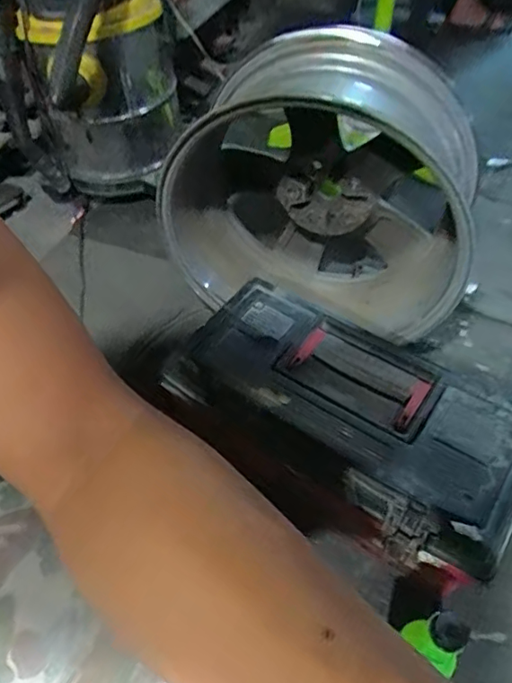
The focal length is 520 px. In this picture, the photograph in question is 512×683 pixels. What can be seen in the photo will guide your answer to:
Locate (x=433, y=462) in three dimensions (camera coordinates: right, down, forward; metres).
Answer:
(0.181, 0.123, 0.530)

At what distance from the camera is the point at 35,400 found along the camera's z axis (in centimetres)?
22.3

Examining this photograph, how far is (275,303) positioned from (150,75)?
65.0 cm

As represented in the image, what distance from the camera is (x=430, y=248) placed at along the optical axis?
0.853 m

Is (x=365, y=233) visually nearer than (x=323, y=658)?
No

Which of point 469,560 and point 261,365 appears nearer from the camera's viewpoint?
point 469,560

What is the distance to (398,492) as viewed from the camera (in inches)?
20.38

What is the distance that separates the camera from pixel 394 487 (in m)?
0.520

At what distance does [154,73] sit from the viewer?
1.059 metres

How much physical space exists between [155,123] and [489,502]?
3.156ft

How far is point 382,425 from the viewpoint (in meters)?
0.567

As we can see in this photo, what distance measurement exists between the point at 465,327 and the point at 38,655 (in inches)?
33.74

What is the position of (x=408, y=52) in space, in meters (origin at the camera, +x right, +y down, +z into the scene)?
(0.203, -0.384, 0.691)

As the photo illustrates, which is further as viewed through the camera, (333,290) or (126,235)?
(126,235)

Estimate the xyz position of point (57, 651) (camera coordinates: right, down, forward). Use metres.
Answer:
(-0.096, 0.150, 0.251)

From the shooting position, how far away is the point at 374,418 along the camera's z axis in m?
0.573

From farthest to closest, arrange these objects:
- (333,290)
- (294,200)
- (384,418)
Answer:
(333,290) → (294,200) → (384,418)

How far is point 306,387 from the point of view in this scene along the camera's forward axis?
1.972ft

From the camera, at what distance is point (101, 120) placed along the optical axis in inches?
42.69

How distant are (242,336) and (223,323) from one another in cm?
3.4

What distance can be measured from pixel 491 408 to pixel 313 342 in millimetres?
213

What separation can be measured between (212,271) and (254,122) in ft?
2.149

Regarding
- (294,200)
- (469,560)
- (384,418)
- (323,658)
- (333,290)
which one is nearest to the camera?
(323,658)
